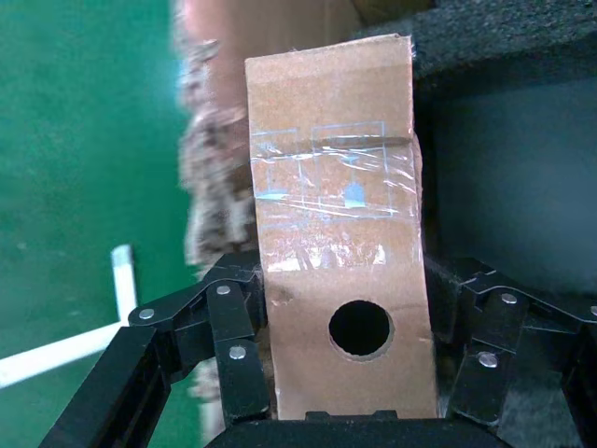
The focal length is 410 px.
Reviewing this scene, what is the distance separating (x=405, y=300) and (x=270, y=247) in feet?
0.16

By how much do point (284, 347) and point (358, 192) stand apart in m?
0.06

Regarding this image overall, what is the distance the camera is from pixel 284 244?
0.456 feet

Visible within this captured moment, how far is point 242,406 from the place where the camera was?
0.08 metres

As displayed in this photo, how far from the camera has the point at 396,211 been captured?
0.13 m

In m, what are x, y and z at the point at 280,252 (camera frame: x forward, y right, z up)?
(0.139, -0.006, -0.010)

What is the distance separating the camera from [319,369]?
136 mm

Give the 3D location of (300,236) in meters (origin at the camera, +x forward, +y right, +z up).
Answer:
(0.138, 0.001, -0.004)

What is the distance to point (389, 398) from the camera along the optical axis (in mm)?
134

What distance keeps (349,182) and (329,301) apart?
40 mm

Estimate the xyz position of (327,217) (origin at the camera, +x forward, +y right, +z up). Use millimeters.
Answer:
(137, 10, 2)

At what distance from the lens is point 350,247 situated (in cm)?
13.6

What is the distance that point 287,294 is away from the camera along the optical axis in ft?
0.45

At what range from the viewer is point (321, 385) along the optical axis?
0.14 metres

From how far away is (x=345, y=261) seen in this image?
0.14m

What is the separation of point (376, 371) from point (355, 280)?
0.03 meters
